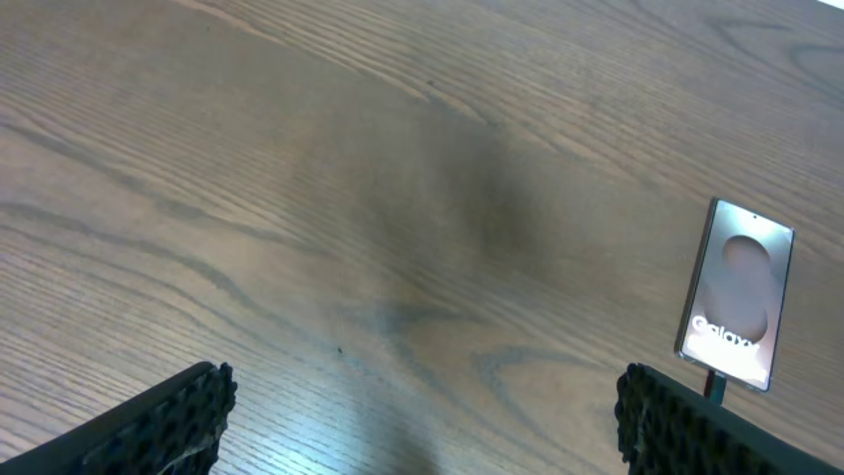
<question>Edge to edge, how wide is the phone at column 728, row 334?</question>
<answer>It's about 3.4 in across.</answer>
